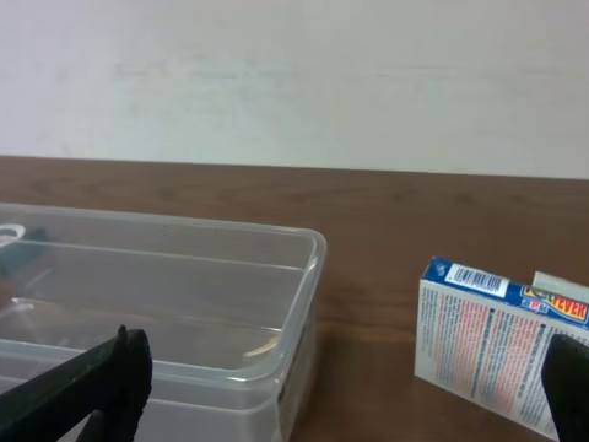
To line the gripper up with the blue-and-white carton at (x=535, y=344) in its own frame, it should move 10.4 cm right and 8.2 cm down.
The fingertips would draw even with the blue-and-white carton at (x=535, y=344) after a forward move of 9.9 cm.
